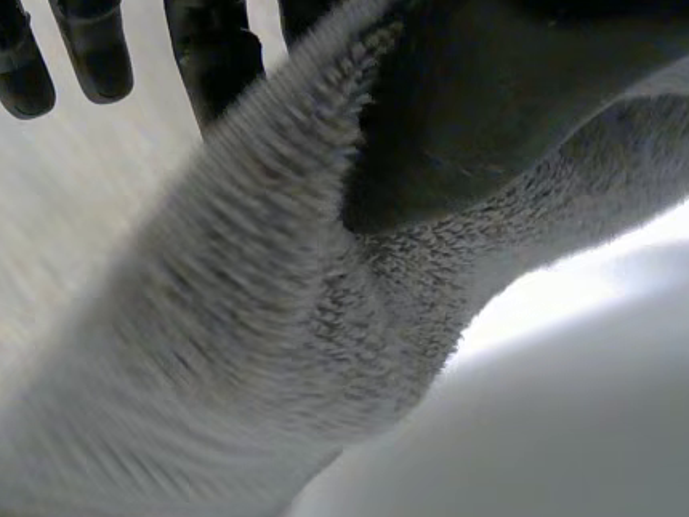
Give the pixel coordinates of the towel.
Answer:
(261, 368)

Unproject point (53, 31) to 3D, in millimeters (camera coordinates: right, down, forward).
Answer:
(-278, -218, 583)

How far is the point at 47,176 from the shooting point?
0.579 metres

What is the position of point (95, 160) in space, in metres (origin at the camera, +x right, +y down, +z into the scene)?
(-0.244, -0.096, 0.599)

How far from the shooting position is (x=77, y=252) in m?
0.590

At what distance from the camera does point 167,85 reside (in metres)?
0.633

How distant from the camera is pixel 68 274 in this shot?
1.921 ft

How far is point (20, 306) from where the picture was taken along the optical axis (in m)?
0.565

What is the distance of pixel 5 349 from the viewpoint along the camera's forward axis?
559mm

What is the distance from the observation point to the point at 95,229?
59.8 cm

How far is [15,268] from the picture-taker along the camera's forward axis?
22.23 inches
